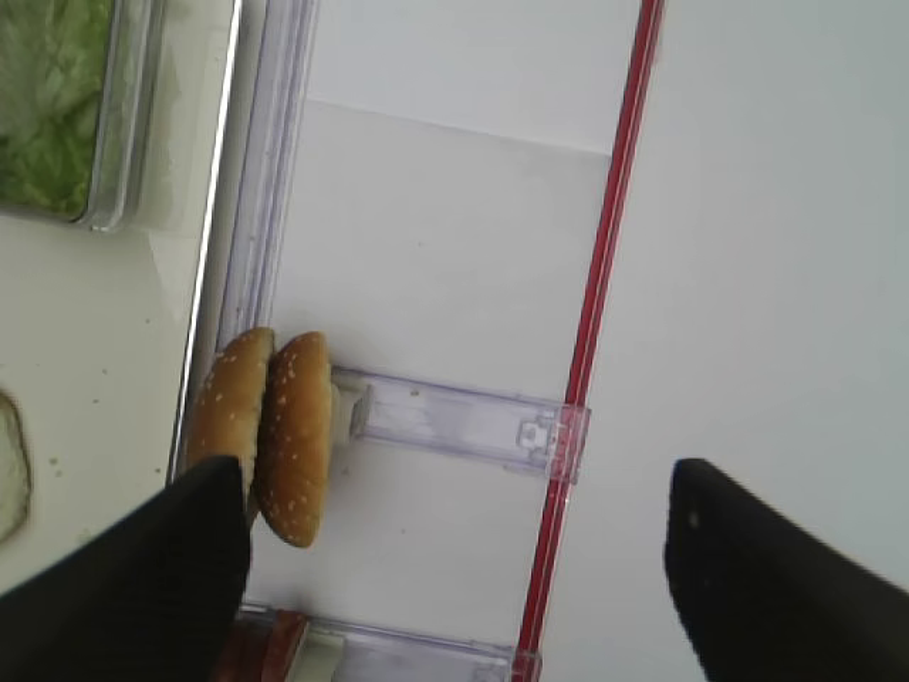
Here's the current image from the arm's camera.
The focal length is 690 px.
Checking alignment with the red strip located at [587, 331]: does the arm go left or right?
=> Right
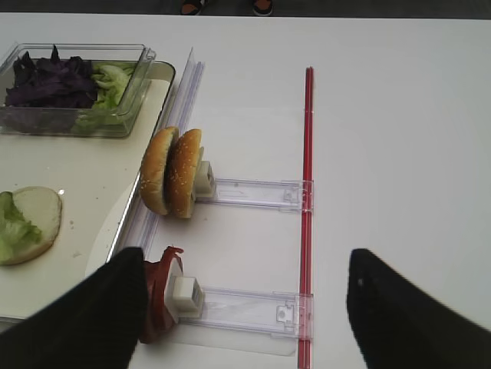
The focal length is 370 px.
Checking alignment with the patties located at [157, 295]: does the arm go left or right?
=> Left
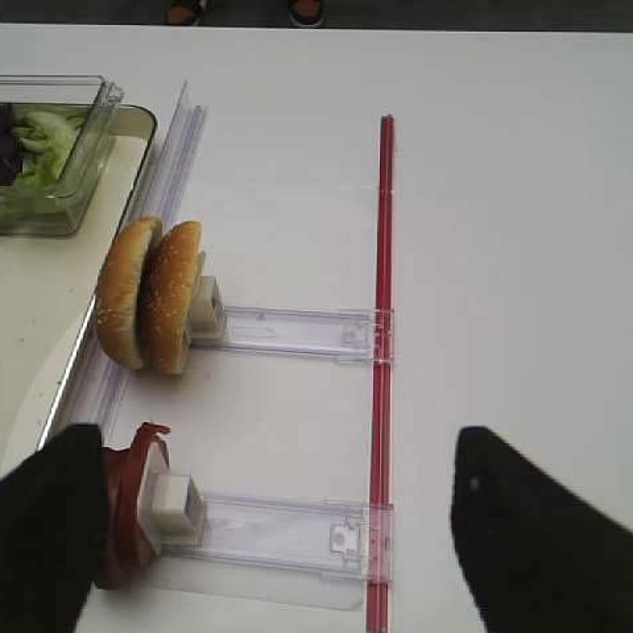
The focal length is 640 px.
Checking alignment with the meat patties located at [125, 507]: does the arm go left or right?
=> Left
